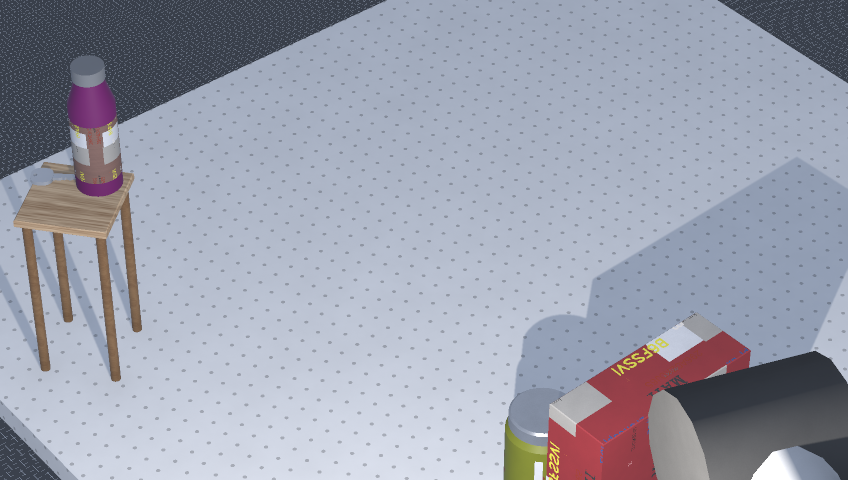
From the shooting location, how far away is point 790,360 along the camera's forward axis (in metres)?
1.625

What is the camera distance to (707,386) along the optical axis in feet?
5.254

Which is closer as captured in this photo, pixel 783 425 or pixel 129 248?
pixel 783 425

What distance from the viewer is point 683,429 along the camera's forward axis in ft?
5.214

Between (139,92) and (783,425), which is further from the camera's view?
(139,92)

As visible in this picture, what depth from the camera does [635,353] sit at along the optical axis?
208.2 centimetres

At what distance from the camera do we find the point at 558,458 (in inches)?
81.21

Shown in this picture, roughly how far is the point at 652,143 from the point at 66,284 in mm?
648

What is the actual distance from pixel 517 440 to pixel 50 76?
2277mm

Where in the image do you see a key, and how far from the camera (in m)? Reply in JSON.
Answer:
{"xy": [47, 176], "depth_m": 2.298}

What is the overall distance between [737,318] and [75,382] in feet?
2.098

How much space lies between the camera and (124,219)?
2.330 metres

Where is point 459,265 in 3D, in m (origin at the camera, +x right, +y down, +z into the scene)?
(0.035, 0.025, 2.497)

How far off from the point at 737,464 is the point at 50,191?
916mm

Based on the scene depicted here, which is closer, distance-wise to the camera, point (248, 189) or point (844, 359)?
point (844, 359)

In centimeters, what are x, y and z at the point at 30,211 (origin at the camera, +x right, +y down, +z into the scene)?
(-35.5, -2.6, 226.6)

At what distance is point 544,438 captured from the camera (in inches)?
83.09

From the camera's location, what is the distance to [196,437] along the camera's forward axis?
2.313 meters
